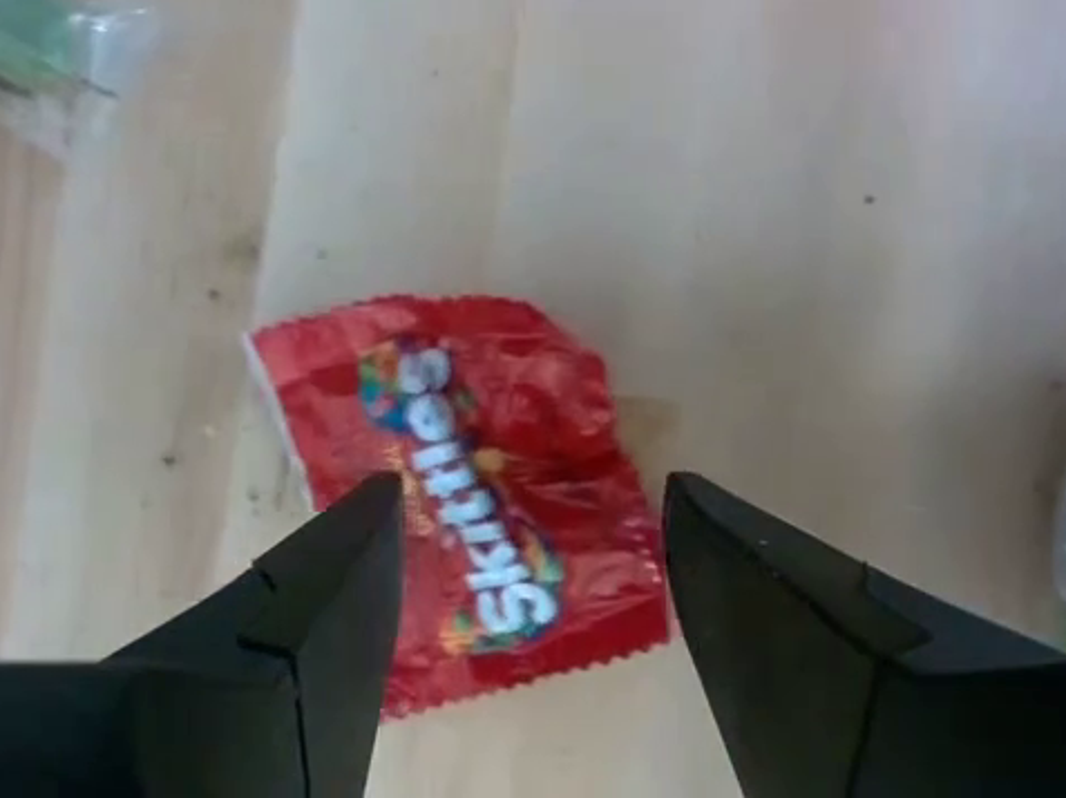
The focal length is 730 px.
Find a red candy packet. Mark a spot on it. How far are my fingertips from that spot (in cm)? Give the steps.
Where the fingertips would meet: at (554, 516), depth: about 10.9 cm
Red candy packet: at (439, 387), depth: about 13.6 cm
Forward = object depth - fingertip depth = 13.6 - 10.9 = 2.7 cm
Right of the fingertips: about -1.9 cm
Down from the fingertips: about -1.9 cm
Total distance = sqrt(forward^2 + right^2 + down^2) = sqrt(2.7^2 + (-1.9)^2 + (-1.9)^2) = 3.8 cm
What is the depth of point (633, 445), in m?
0.15
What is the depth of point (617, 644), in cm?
14.1
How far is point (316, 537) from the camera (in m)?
0.08
